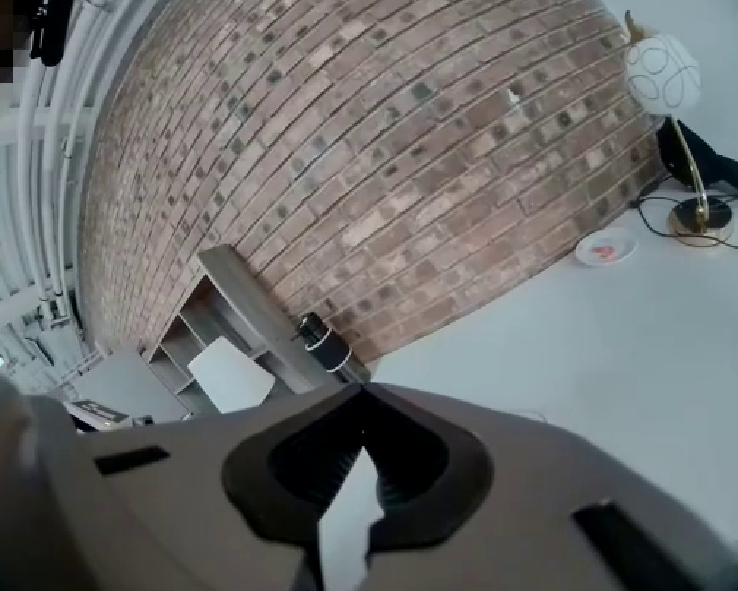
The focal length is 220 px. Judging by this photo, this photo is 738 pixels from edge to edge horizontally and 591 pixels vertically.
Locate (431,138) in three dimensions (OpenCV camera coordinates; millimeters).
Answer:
(141, -342, 409)

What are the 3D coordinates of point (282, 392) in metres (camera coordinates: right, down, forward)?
(-0.331, 0.382, 0.800)

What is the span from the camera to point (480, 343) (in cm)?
46.6

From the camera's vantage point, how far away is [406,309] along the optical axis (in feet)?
1.975

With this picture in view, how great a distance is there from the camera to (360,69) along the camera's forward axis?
0.359 metres

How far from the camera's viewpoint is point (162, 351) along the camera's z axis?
2.844ft

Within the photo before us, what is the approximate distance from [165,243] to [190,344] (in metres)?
0.455

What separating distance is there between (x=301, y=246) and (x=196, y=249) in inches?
17.21

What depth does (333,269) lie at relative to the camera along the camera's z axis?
0.591 meters

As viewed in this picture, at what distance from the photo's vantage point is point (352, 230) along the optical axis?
1.752 ft

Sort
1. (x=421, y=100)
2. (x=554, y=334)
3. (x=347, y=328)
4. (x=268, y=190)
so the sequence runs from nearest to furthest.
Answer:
(x=554, y=334), (x=421, y=100), (x=268, y=190), (x=347, y=328)

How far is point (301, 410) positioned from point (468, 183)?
1.728 ft

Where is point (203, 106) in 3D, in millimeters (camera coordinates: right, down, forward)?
(-502, -562, 432)

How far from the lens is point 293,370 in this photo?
1.999 feet

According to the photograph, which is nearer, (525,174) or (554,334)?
(554,334)

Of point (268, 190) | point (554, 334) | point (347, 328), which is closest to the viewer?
point (554, 334)

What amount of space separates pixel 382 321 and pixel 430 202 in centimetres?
34.3

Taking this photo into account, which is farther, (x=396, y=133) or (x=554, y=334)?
(x=396, y=133)

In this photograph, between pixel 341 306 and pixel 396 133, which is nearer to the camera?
pixel 396 133

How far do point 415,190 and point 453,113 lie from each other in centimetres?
19.7

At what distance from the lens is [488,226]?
470 mm

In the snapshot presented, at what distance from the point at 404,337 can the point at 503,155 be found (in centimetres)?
53.3

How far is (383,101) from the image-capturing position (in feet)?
1.273
